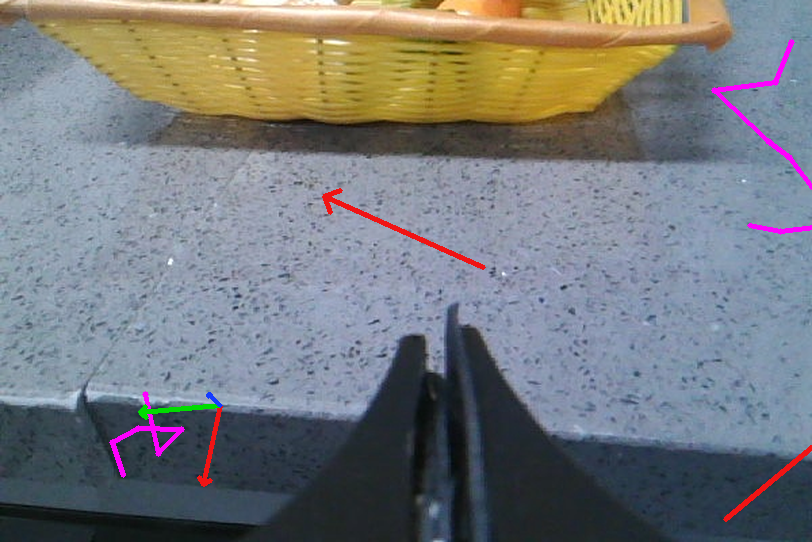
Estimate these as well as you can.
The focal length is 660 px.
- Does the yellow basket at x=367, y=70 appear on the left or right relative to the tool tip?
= left
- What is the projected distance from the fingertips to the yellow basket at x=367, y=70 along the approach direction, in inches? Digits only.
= 6.9
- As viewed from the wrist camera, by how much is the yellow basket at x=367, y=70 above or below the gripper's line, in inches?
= 1.0 up
